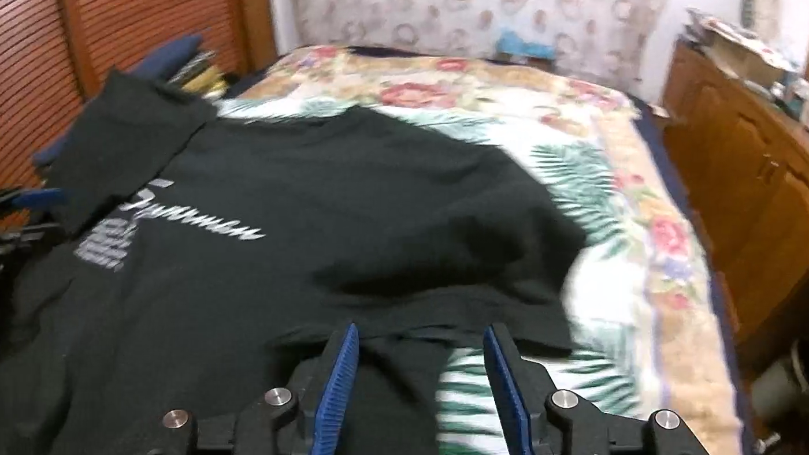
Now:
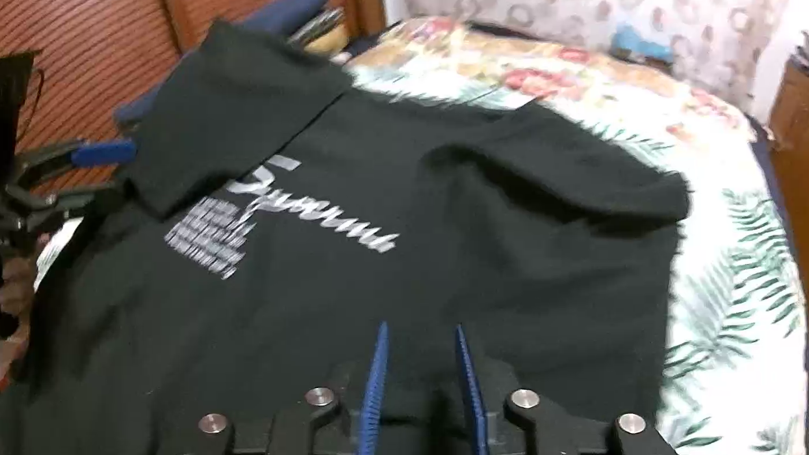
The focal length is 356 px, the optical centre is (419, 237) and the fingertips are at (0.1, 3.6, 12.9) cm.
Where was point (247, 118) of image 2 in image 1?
[133, 151]
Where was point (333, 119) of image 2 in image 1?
[199, 144]
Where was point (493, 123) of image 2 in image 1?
[319, 129]
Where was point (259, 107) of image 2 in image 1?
[142, 141]
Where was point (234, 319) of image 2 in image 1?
[123, 300]
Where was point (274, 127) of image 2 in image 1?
[152, 156]
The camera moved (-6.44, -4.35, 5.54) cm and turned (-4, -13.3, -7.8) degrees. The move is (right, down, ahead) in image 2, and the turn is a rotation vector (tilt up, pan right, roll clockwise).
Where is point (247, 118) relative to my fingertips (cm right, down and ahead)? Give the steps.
Same point in image 1: (133, 151)
Lens distortion: too large to triangulate
Estimated depth ~ 27.6 cm
Right of the camera ~ -15.3 cm
Down from the camera ~ -10.6 cm
Offset = (right, down, depth) - fingertips = (-15.3, -10.6, 27.6) - (0.1, 3.6, 12.9) = (-15.4, -14.2, 14.7) cm
Between the fingers? no
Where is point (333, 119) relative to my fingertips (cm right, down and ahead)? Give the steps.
Same point in image 1: (199, 144)
Lens distortion: too large to triangulate
Estimated depth ~ 28.7 cm
Right of the camera ~ -7.4 cm
Down from the camera ~ -10.1 cm
Offset = (right, down, depth) - fingertips = (-7.4, -10.1, 28.7) - (0.1, 3.6, 12.9) = (-7.5, -13.7, 15.8) cm
Between the fingers? no
